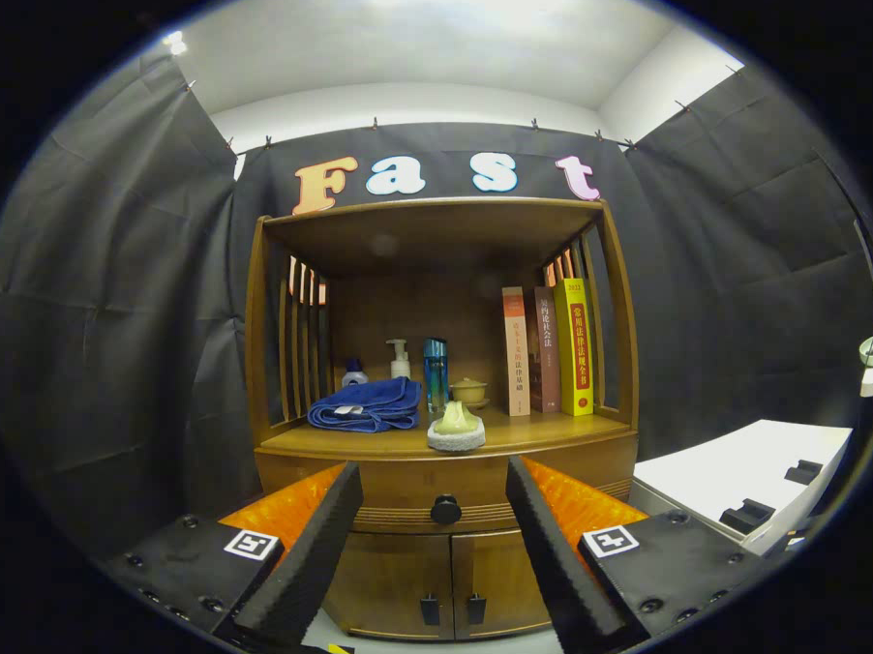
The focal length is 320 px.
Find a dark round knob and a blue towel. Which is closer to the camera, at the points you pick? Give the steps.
Dark round knob: at (446, 510), depth ≈ 35.5 cm
Blue towel: at (386, 399), depth ≈ 56.2 cm
Comparison: 35.5 < 56.2
Closer to the camera: dark round knob
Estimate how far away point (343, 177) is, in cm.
125.9
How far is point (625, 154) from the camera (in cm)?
121.0
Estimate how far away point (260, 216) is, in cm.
118.4
